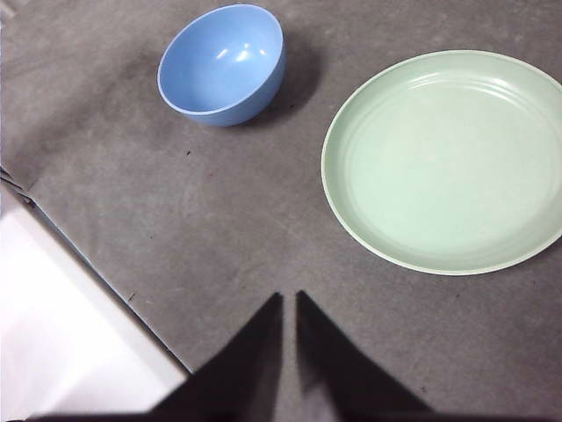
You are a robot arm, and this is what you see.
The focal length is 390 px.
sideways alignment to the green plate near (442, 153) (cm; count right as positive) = 13.1
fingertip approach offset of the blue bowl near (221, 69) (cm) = 37.6
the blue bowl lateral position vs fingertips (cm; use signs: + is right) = -7.6
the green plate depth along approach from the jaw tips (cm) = 22.9
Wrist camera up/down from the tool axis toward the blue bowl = up
